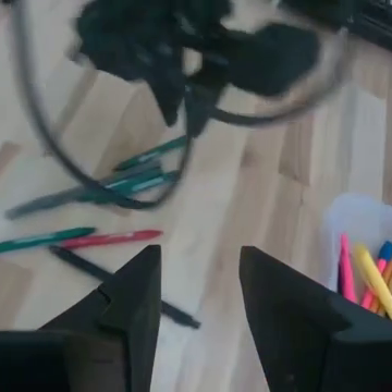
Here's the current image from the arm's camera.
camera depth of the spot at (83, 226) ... 0.307 m
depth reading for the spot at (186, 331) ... 0.299 m
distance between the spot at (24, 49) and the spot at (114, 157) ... 0.158 m
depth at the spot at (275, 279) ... 0.082 m
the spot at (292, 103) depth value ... 0.446 m
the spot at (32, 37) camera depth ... 0.371 m
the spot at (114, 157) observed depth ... 0.344 m
